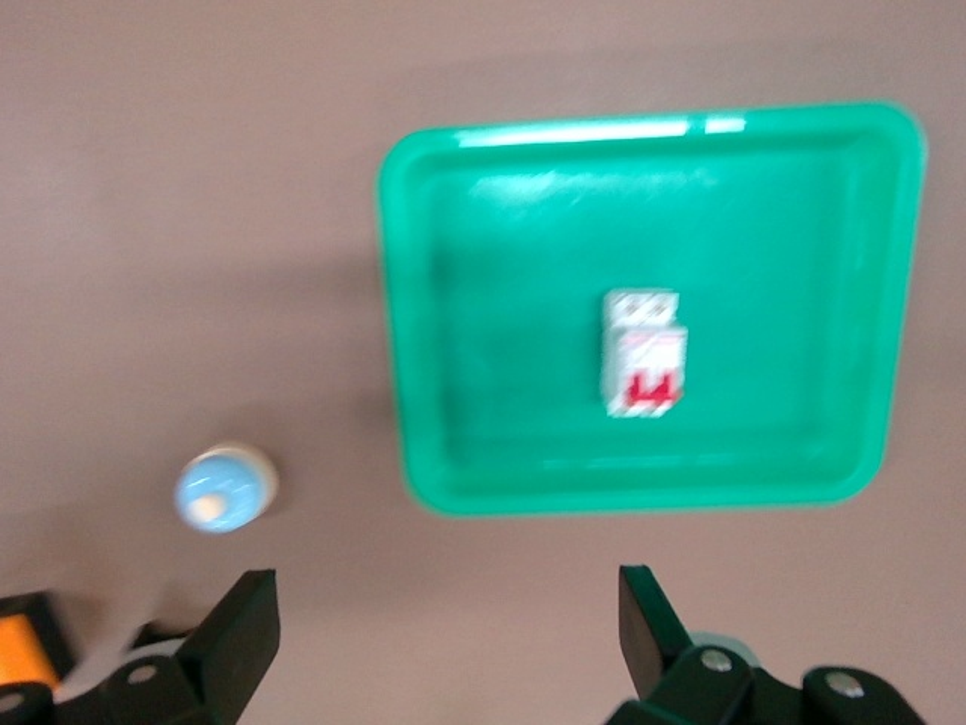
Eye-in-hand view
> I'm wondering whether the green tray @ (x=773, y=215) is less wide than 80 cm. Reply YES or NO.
YES.
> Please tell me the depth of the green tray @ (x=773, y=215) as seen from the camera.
Roughly 38.6 cm.
